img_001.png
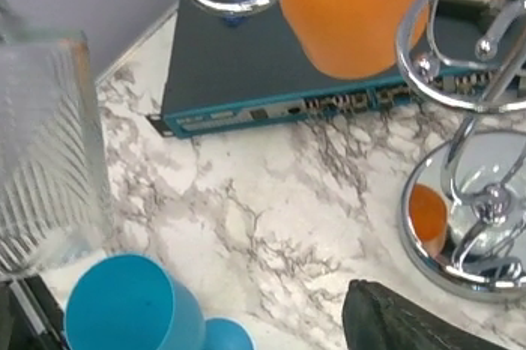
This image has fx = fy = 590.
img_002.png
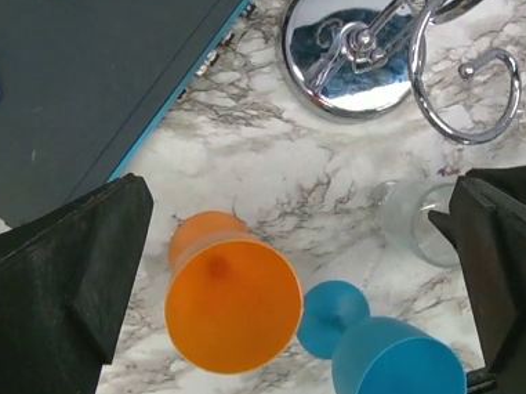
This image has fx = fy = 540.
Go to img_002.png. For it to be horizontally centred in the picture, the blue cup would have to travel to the left.
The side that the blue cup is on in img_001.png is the left.
